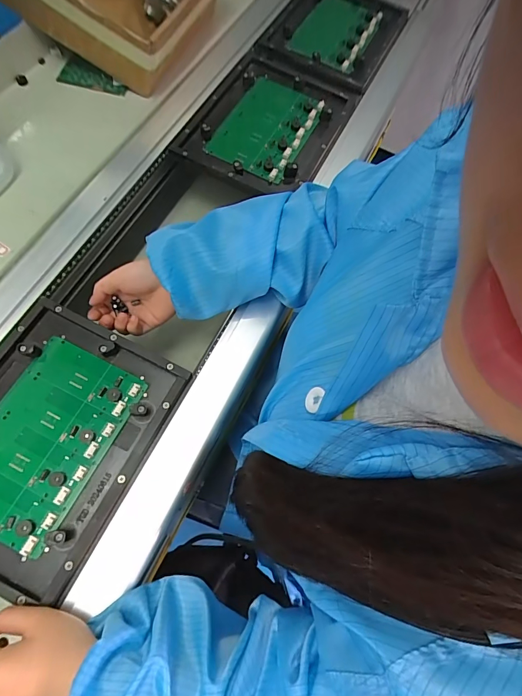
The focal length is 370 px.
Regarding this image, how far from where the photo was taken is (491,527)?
0.454 ft

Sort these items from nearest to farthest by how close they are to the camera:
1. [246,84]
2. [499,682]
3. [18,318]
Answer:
[499,682] < [18,318] < [246,84]

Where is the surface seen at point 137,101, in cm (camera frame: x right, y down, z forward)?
(-18.4, -36.5, 55.5)

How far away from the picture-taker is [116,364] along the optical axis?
40.6 cm

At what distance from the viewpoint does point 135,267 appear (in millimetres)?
398

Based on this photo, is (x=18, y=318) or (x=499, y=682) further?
(x=18, y=318)

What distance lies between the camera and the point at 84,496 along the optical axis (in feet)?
1.173

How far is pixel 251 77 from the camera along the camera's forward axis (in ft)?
1.999

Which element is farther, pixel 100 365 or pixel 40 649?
pixel 100 365

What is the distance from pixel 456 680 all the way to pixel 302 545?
0.300ft

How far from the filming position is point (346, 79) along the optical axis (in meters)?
0.624

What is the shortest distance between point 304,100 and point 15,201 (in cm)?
45.5

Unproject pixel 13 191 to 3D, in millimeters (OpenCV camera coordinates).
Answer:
(-296, -187, 448)

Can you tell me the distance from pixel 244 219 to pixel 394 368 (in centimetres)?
25.8

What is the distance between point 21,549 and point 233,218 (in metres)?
0.379

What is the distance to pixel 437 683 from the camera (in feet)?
0.504

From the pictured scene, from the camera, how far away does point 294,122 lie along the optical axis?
57.5 centimetres

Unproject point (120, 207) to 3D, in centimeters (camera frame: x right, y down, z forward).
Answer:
(-18.5, -18.5, 49.3)

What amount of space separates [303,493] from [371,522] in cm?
5.8

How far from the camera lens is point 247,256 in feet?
1.294

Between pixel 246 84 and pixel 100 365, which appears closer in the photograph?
pixel 100 365

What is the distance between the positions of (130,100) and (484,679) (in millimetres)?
700

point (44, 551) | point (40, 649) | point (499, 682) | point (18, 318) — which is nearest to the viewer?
point (499, 682)
